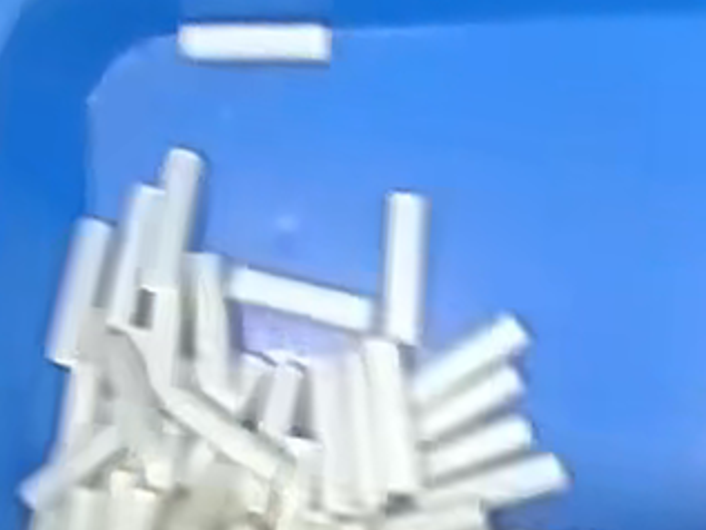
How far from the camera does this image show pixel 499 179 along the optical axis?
267 millimetres

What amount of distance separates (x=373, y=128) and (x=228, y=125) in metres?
0.022

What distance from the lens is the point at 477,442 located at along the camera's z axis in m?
0.260

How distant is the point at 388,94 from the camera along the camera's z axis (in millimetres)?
269

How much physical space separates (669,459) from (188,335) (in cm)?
7.4

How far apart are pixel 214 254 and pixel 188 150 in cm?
1.7

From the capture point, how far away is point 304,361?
0.267 meters

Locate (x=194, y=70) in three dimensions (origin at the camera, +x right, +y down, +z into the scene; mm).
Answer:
(-25, -30, 271)

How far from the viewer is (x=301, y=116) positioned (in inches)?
10.65

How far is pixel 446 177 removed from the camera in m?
0.267

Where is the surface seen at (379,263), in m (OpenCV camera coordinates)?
(0.004, 0.000, 0.267)

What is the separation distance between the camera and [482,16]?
26.8 centimetres

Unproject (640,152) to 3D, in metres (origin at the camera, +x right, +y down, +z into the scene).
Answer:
(0.043, -0.017, 0.266)

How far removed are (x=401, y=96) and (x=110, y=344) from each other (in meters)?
0.058

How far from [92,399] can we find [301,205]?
4.3 cm

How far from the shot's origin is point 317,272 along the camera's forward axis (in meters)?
0.268

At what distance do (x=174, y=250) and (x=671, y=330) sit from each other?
7.6 cm

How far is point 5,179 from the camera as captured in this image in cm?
25.6
